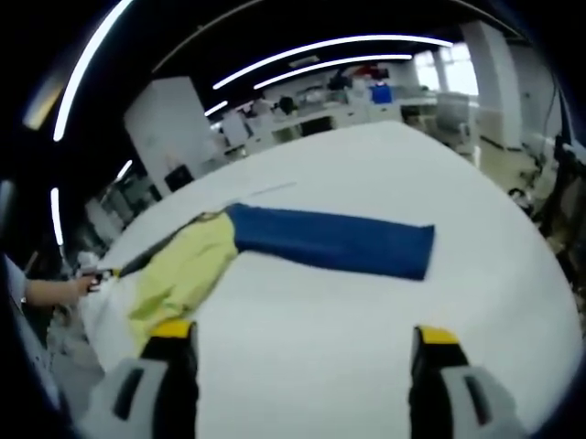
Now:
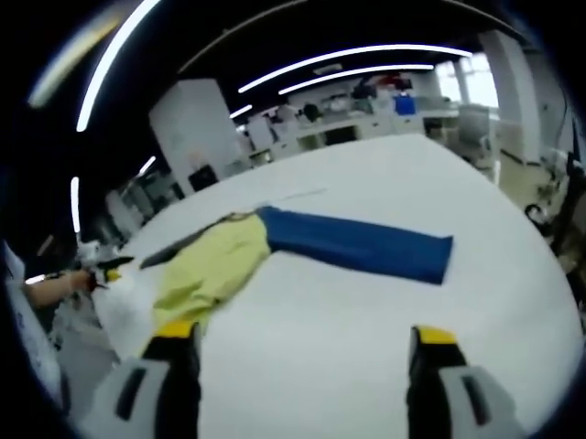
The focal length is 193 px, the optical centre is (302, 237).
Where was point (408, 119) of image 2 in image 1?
[385, 107]
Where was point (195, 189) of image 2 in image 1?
[172, 190]
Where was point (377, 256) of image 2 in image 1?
[350, 252]
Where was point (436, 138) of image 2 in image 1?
[415, 125]
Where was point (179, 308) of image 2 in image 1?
[151, 318]
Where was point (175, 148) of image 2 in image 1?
[150, 150]
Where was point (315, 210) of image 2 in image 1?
[284, 205]
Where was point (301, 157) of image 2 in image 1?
[273, 151]
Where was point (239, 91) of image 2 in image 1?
[213, 87]
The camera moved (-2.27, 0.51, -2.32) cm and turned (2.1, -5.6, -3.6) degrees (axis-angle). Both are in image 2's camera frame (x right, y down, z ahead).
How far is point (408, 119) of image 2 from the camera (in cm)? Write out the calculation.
In image 1: (385, 107)
Lens distortion: too large to triangulate
Depth by eye ~ 166.8 cm
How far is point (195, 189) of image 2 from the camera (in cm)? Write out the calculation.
In image 1: (172, 190)
Lens distortion: too large to triangulate
Depth by eye ~ 255.4 cm
